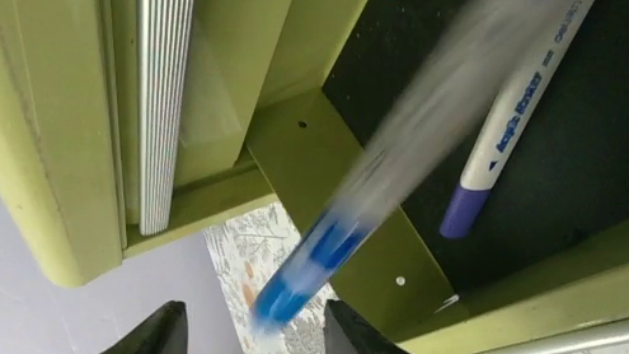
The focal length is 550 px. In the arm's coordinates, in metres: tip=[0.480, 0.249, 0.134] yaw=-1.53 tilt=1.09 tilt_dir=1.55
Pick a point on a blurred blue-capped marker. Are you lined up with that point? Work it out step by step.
Blurred blue-capped marker: pixel (402, 175)
Where the gripper would land if it went straight down: (331, 278)
Gap right in the image ≈ -0.001 m
Gap up in the image ≈ 0.030 m
Image right, in the arm's axes = (cos(yaw), sin(yaw)) = (cos(-1.53), sin(-1.53)) = (0.041, -0.999)
Image up, in the arm's axes = (-sin(yaw), cos(yaw)) = (0.999, 0.041)
Move = gap right · image right + gap up · image up = -0.001 · (0.041, -0.999) + 0.030 · (0.999, 0.041) = (0.030, 0.002) m
Goal = tip + move = (0.480, 0.249) + (0.030, 0.002) = (0.510, 0.251) m
Distance to move = √(0.030² + 0.002²) = 0.030 m
Lined up (within 0.02 m)? 0.030 ≥ 0.02, so no
